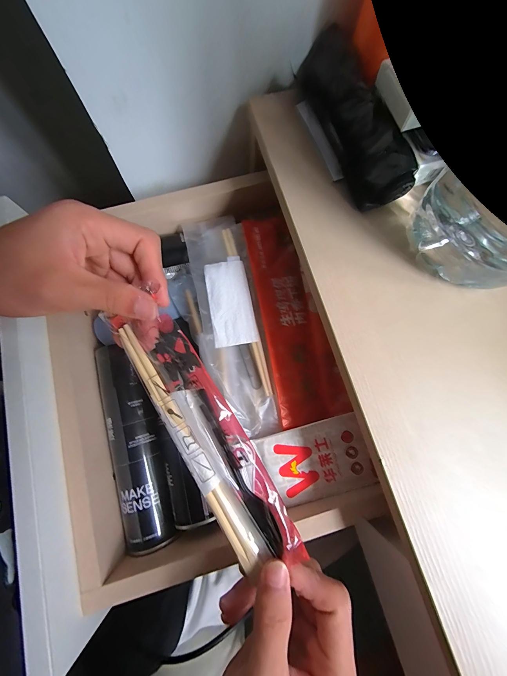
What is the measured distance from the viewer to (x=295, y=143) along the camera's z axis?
0.243 meters

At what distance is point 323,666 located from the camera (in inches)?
5.90

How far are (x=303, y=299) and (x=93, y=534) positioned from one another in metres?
0.286

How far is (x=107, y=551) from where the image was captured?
0.228 metres

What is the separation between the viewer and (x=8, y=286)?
14.6 centimetres

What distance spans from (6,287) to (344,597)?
265mm

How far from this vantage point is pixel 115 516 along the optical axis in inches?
9.85

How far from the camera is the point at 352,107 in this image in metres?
0.218

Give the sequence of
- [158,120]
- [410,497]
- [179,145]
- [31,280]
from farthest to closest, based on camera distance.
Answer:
[179,145]
[158,120]
[410,497]
[31,280]

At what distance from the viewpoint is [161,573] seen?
214 mm

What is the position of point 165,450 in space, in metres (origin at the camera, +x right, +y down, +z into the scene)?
(-0.086, 0.110, 0.262)

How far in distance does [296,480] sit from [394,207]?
258 mm

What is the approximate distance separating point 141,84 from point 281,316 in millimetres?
248

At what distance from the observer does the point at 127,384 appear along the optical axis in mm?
273

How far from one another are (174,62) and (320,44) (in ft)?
0.422

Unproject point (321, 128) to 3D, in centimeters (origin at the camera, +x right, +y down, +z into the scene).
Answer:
(5.9, -18.3, 23.4)

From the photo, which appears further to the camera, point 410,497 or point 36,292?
point 410,497

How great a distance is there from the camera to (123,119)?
0.847 feet

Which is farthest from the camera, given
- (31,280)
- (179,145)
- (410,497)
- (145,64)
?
(179,145)

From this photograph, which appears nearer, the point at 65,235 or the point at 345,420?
the point at 65,235

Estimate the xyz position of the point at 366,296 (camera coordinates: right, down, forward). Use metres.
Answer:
(0.090, -0.033, 0.213)

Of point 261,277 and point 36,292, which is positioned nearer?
point 36,292

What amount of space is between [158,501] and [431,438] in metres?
0.241
